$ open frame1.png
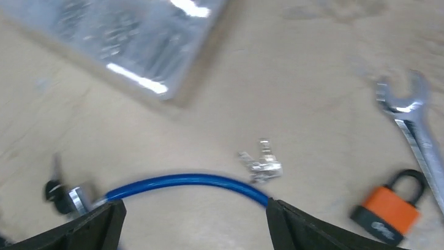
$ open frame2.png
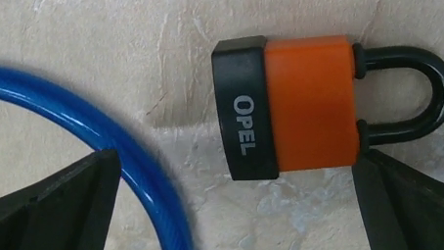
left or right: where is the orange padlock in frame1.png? right
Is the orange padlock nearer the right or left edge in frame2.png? right
